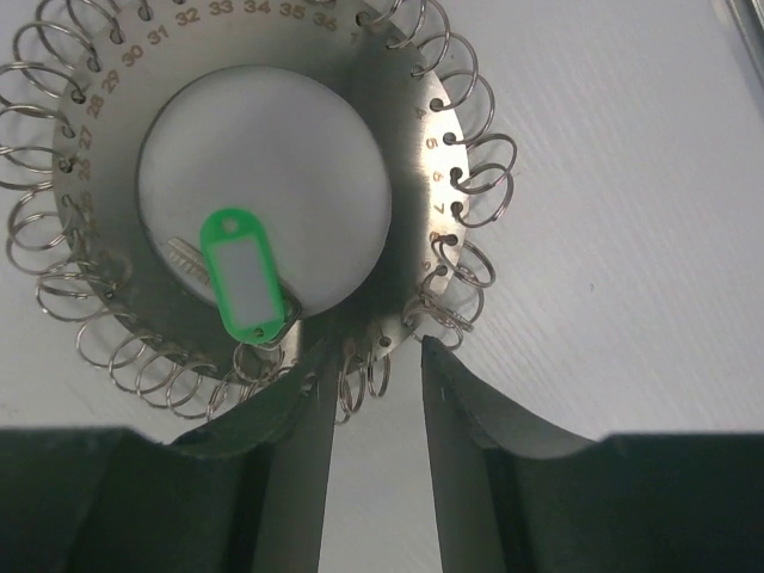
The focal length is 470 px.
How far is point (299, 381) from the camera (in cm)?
10.4
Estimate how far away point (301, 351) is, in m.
0.18
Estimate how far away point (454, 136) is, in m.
0.16
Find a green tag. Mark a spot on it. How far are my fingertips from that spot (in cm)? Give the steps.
Where the fingertips would meet: at (379, 348), depth ~ 14.9 cm
Green tag: at (245, 275), depth ~ 16.6 cm
Forward = object depth - fingertip depth = 16.6 - 14.9 = 1.7 cm
Right of the fingertips ~ -4.8 cm
Down from the fingertips ~ -2.4 cm
Total distance = sqrt(forward**2 + right**2 + down**2) = sqrt(1.7**2 + (-4.8)**2 + (-2.4)**2) = 5.6 cm
